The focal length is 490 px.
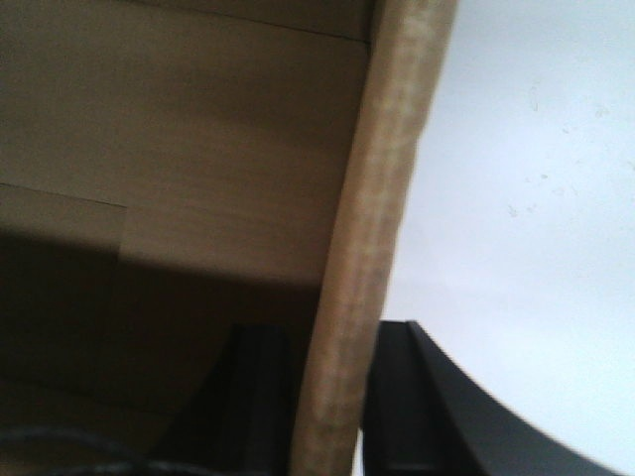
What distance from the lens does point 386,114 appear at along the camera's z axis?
0.067m

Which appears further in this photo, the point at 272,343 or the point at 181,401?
the point at 181,401

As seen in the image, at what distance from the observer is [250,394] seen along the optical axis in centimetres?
8.4

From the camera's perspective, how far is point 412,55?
65 millimetres

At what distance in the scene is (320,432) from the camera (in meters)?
0.077

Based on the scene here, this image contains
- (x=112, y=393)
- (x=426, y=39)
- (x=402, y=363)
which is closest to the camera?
(x=426, y=39)

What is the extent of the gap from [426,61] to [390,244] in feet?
0.085

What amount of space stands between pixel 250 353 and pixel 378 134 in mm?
53

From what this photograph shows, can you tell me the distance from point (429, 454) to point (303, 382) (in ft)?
0.085

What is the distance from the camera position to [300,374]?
0.806 ft

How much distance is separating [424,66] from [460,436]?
50 millimetres

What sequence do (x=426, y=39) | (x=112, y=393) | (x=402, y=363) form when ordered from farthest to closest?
(x=112, y=393) > (x=402, y=363) > (x=426, y=39)

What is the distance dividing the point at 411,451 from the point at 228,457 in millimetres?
26

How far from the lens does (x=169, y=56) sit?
1.021ft

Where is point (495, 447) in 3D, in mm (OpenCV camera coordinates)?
(23, 29, 63)

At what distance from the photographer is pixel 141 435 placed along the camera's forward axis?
240mm

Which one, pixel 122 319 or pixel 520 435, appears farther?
pixel 122 319

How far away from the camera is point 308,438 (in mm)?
78

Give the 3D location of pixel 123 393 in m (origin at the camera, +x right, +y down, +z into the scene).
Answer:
(-0.107, 0.095, 0.271)

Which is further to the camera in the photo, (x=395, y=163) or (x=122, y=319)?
(x=122, y=319)

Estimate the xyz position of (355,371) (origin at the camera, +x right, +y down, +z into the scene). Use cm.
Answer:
(0.6, 2.4, 7.8)

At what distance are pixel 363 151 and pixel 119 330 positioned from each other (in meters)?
0.269

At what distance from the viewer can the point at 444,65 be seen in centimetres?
29.4
